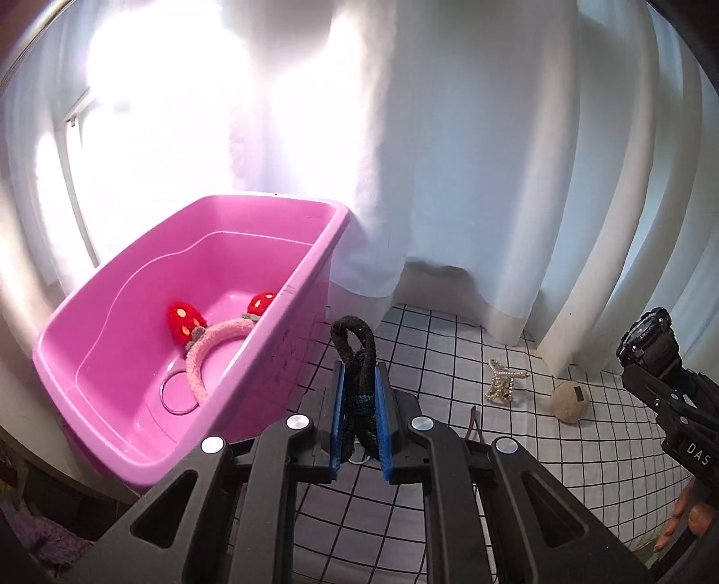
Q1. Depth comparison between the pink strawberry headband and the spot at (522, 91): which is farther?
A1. the pink strawberry headband

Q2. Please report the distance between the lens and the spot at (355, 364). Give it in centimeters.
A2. 12.4 cm

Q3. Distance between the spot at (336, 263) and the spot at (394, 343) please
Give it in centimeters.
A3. 14.9 cm

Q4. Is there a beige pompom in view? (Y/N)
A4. Y

